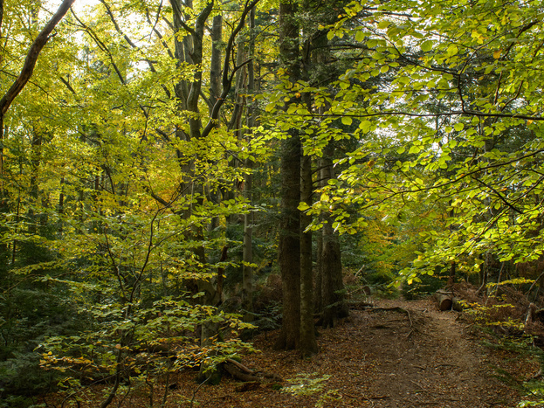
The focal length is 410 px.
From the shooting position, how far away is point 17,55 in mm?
10600

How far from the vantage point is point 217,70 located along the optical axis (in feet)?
41.2

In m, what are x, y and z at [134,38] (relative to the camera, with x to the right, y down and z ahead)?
(-3.94, -4.74, 11.54)

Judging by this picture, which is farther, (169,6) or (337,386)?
(169,6)

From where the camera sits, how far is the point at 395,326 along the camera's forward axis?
11899 millimetres

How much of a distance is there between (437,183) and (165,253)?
3.33m

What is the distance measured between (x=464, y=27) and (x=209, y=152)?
15.0ft

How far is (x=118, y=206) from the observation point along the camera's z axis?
813cm

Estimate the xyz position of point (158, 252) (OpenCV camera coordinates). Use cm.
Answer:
(-140, 59, 502)

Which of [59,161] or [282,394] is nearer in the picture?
[282,394]

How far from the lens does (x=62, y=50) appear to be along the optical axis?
34.7 feet

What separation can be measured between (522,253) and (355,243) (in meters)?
11.9

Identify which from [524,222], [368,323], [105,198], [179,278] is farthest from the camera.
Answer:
[368,323]

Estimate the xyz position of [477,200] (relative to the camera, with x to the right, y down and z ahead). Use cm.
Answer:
(199, -4, 399)

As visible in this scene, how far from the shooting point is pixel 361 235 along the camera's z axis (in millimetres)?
16489

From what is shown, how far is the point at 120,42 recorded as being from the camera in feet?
36.7

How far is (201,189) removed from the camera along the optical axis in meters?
10.1

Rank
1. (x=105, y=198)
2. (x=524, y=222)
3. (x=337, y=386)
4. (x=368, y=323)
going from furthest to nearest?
(x=368, y=323) → (x=105, y=198) → (x=337, y=386) → (x=524, y=222)

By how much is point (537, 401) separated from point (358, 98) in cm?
316

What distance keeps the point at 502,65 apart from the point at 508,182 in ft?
3.19

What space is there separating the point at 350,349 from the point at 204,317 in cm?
619

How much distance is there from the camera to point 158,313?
17.6ft

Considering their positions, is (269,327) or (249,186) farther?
(249,186)
